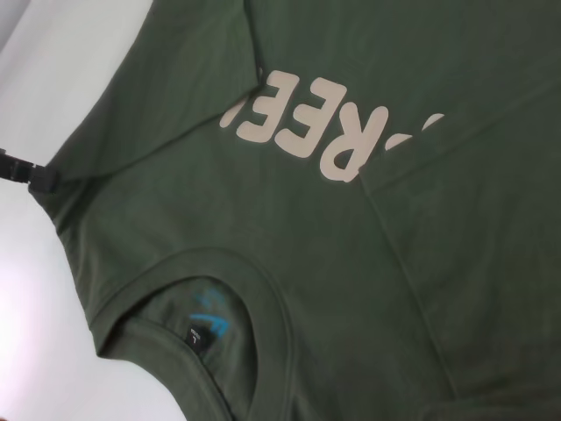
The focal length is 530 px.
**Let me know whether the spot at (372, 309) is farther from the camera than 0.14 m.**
yes

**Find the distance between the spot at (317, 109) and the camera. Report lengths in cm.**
Around 34.8 cm.

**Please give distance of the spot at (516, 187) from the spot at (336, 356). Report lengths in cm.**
Approximately 12.1 cm.

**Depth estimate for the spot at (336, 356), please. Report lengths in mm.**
Looks like 274 mm.

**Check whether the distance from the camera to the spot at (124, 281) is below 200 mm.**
no

